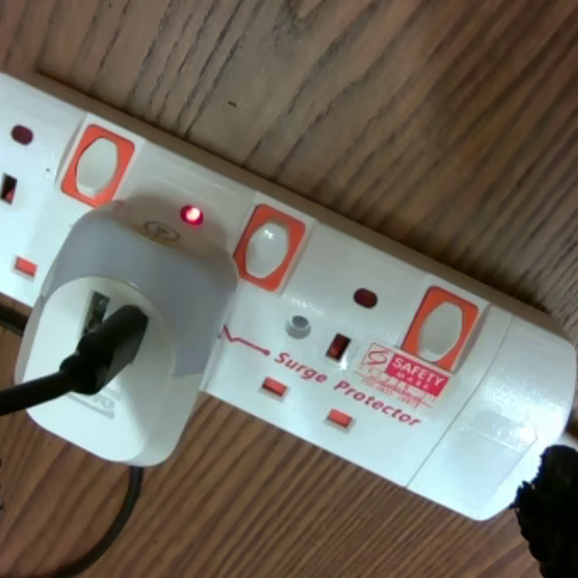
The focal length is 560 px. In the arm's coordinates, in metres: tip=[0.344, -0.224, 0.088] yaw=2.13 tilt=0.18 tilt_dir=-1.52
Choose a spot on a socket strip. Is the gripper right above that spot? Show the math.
Socket strip: at (379, 355)
Spot straight below the gripper: (307, 313)
Offset right in the picture ≈ 0.021 m
Offset up in the picture ≈ -0.011 m
Picture right, in the arm's axes = (cos(yaw), sin(yaw)) = (cos(2.13), sin(2.13)) = (-0.531, 0.848)
Picture up, in the arm's axes = (-sin(yaw), cos(yaw)) = (-0.848, -0.531)
Move = offset right × picture right + offset up × picture up = 0.021 × (-0.531, 0.848) + (-0.011) × (-0.848, -0.531) = (-0.002, 0.024) m
New position = tip + move = (0.344, -0.224) + (-0.002, 0.024) = (0.342, -0.200) m
Distance to move = √((-0.002)² + 0.024²) = 0.024 m
Lined up (within 0.02 m)? 0.024 ≥ 0.02, so no
